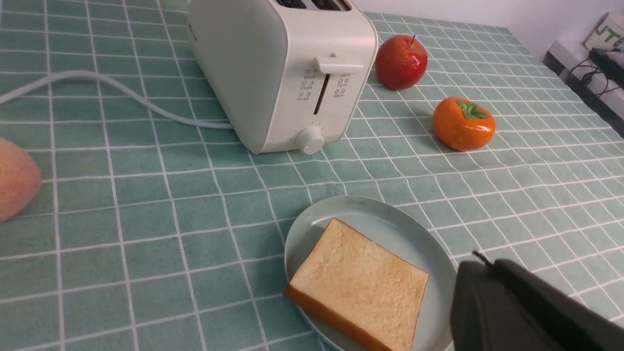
From the viewpoint of this photo, the spot at (442, 67) is 835 millimetres away.
When the spot at (287, 264) and the plate at (389, 229) are compared by distance to the camera, the closer is the spot at (287, 264).
The spot at (324, 189) appears at a camera distance of 507 millimetres.
